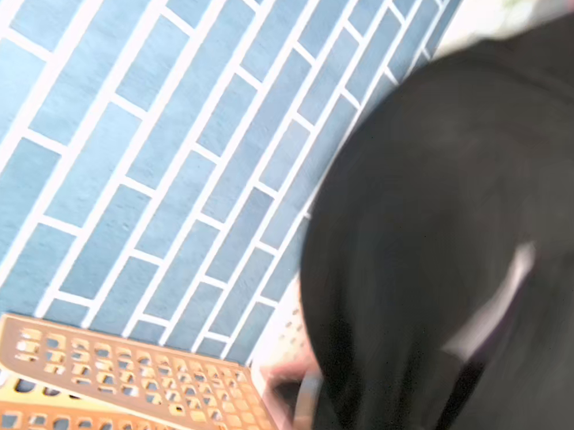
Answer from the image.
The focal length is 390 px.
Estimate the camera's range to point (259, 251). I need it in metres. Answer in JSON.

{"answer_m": 0.52}

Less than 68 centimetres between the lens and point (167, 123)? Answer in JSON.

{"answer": true}

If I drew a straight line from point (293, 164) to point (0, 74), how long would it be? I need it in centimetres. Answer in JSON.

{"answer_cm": 27}

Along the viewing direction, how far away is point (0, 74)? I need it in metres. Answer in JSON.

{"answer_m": 0.37}

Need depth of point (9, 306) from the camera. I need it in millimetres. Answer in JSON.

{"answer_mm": 418}

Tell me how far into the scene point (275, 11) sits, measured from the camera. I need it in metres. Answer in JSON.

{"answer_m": 0.44}

